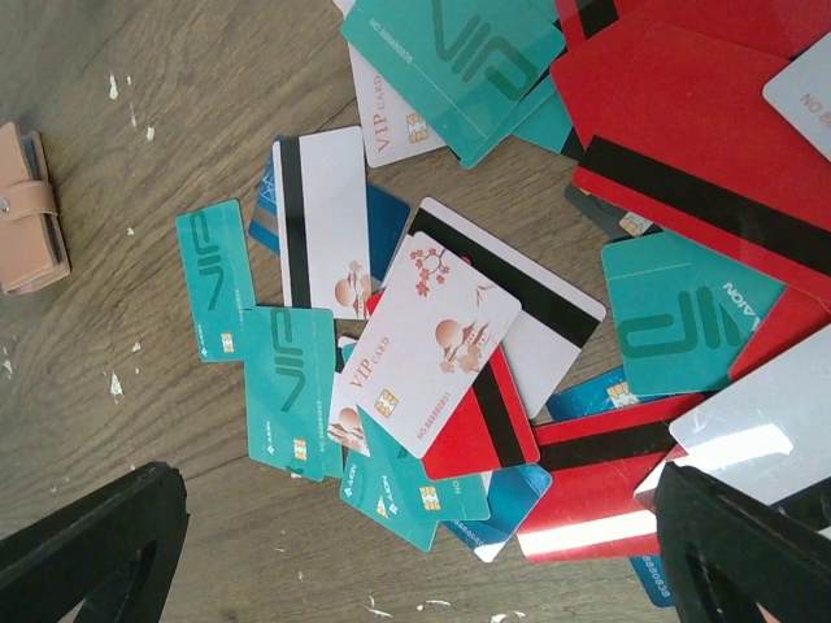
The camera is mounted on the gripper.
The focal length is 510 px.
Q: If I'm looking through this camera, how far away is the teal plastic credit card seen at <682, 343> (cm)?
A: The teal plastic credit card seen at <682, 343> sits about 16.7 centimetres away.
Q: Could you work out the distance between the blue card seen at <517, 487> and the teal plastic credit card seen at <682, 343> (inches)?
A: Approximately 3.4 inches.
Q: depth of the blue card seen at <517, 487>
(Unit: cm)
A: Its depth is about 20.5 centimetres.
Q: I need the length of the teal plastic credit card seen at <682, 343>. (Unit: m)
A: Roughly 0.054 metres.
